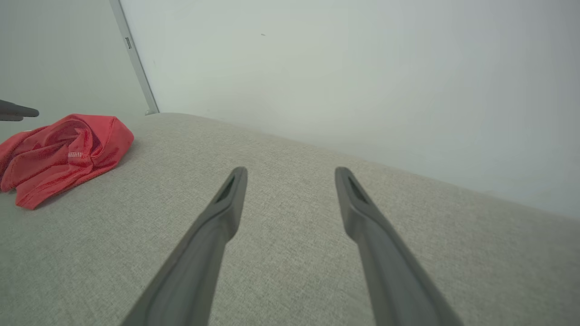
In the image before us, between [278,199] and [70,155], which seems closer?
[278,199]

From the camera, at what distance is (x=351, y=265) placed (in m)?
0.187

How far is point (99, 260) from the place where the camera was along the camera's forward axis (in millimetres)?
199

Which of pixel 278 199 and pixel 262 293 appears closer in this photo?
pixel 262 293

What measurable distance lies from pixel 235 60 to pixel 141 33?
445mm

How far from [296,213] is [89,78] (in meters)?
0.881

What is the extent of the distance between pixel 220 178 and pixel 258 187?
5.6 cm

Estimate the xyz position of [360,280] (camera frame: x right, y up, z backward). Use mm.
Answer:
(57, -95, -173)

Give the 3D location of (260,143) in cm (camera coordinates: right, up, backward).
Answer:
(-4.9, 3.0, -39.3)

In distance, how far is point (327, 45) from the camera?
0.436 m

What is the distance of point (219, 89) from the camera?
2.177 ft

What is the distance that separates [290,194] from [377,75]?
0.978 feet

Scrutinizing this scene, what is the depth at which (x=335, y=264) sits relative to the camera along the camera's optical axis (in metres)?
0.189

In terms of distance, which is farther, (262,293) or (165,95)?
(165,95)

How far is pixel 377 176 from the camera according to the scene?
30.0 cm

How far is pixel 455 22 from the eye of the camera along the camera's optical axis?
319 millimetres

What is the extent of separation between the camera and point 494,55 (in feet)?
1.023
